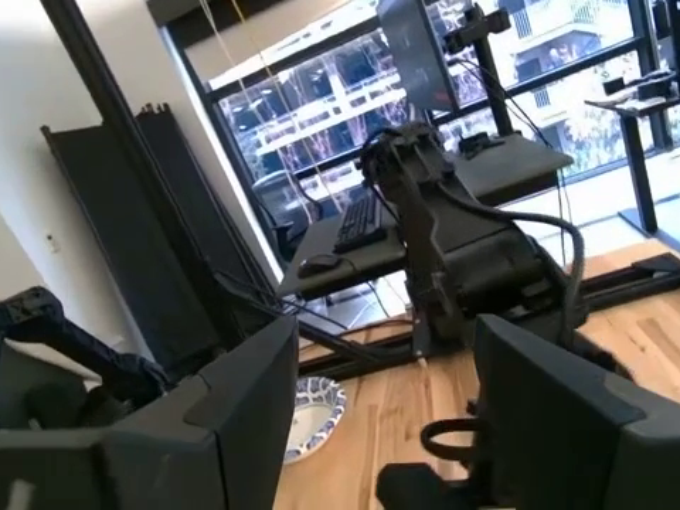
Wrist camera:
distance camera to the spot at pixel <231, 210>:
351 centimetres
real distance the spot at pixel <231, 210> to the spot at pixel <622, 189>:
277 centimetres
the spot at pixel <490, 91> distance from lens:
139 centimetres
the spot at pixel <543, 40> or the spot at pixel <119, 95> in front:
the spot at pixel <119, 95>
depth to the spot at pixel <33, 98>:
294 centimetres
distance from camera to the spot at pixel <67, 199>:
298 centimetres
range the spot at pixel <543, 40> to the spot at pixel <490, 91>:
229 centimetres
